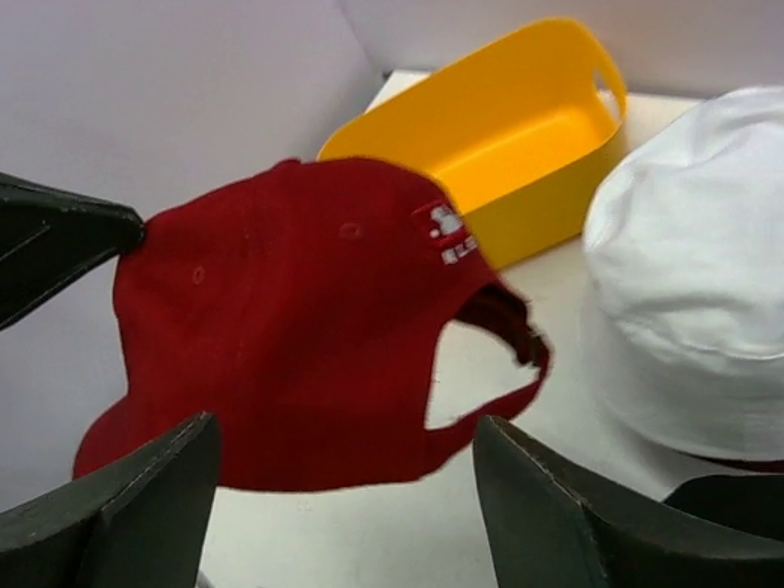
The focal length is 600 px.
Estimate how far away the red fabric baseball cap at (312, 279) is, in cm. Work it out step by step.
Actual size ≈ 12.7 cm
Endpoints: (312, 163), (312, 490)
Size in the image = 490 − 163 = 327 px
Depth = focal length × actual size ÷ size in the image = 600 × 12.7 ÷ 327 = 23.3 cm
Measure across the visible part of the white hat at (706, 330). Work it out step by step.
Actual size ≈ 21.3 cm
Endpoints: (706, 103), (706, 456)
Size in the image = 456 − 103 = 353 px
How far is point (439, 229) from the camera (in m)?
0.222
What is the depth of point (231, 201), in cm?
24.2
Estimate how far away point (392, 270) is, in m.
0.221
